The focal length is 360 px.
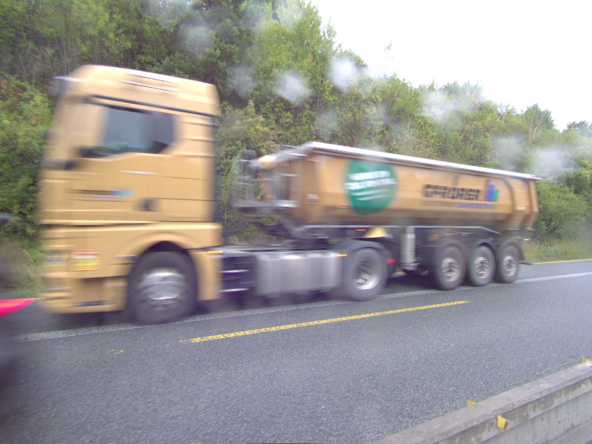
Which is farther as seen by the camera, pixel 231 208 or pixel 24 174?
pixel 24 174

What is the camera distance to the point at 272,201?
609 cm

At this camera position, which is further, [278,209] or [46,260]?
[278,209]

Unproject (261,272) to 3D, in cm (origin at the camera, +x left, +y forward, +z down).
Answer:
(59, 608, 81)

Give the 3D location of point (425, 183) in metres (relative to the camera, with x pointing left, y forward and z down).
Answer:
(-2.92, 8.31, -0.83)

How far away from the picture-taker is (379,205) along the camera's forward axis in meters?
8.17

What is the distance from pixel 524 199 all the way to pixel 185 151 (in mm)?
9763

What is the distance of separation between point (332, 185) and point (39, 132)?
830 centimetres

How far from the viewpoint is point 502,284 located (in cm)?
937

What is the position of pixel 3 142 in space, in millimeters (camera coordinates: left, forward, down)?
(8027, 9839, -2096)

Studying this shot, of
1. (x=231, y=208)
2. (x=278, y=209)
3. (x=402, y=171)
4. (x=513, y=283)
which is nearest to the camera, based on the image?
(x=231, y=208)

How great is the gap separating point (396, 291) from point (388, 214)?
1666 millimetres

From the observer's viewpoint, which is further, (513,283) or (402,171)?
(513,283)

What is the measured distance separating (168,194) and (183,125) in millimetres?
999

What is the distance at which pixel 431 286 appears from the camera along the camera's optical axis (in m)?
8.86

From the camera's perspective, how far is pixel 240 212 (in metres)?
5.82

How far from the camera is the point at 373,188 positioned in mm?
7559

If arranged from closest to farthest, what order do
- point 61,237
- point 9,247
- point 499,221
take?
point 61,237, point 9,247, point 499,221

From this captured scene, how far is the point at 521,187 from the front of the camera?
10.5m

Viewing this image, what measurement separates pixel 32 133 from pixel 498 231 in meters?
14.0

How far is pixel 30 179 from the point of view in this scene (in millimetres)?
10582

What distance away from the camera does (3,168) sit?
9951mm

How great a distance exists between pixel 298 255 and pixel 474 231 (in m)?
5.44
